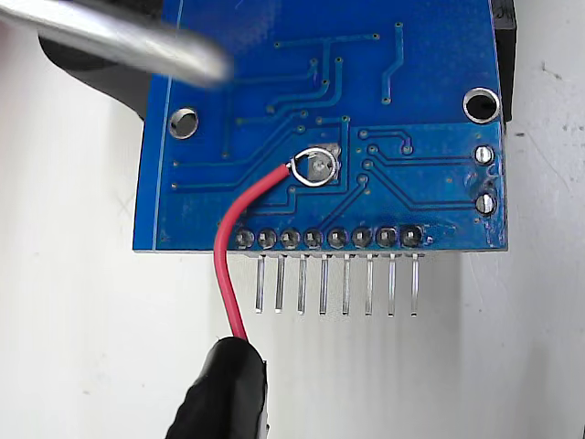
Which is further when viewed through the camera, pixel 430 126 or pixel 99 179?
pixel 99 179

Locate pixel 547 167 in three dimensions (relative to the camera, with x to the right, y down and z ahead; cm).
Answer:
(7.9, -1.8, 19.7)

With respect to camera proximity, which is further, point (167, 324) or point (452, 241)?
point (167, 324)

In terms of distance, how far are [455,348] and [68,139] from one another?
0.181m

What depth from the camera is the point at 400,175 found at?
5.37 inches

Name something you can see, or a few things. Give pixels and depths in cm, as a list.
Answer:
- white table (82, 347): 23.3 cm

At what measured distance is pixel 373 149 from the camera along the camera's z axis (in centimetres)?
13.9

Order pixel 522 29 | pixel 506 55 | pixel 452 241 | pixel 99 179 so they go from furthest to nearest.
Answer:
pixel 99 179 > pixel 522 29 > pixel 506 55 > pixel 452 241

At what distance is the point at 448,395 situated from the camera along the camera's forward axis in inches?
7.52

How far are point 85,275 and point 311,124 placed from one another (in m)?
0.138

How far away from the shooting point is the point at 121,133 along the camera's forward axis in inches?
9.73

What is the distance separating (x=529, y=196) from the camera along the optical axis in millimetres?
196

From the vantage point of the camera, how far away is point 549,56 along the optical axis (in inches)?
8.05

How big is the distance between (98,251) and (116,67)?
0.094 metres

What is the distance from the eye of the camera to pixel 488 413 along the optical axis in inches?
7.33

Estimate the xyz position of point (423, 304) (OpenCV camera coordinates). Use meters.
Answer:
(0.037, 0.026, 0.199)

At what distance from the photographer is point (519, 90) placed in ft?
0.673

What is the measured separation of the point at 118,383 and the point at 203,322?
45 millimetres
